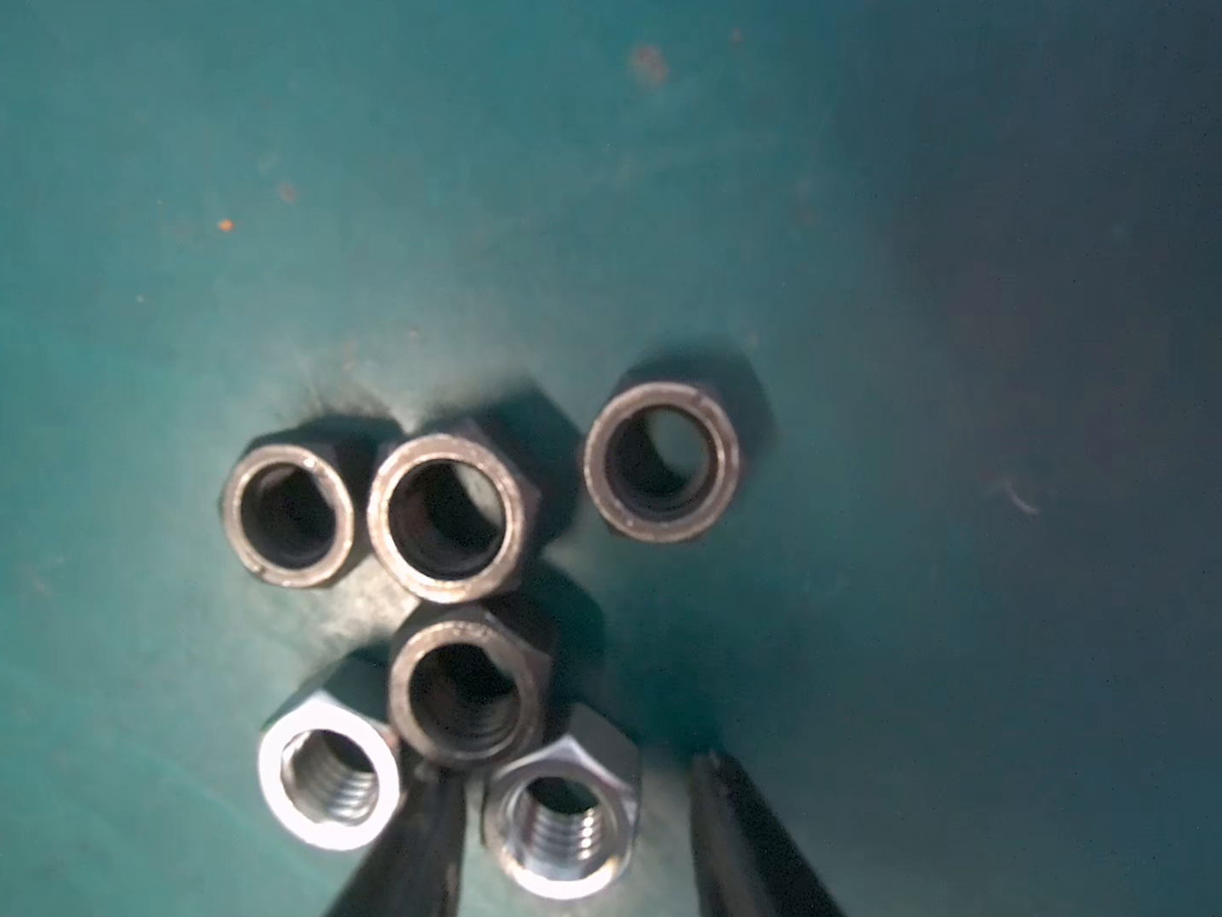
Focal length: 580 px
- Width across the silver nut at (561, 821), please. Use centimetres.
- about 2.7 cm
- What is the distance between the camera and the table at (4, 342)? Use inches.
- about 3.8 in
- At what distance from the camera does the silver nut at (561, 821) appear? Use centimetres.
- about 9.6 cm
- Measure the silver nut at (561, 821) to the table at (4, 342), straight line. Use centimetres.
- about 11.9 cm
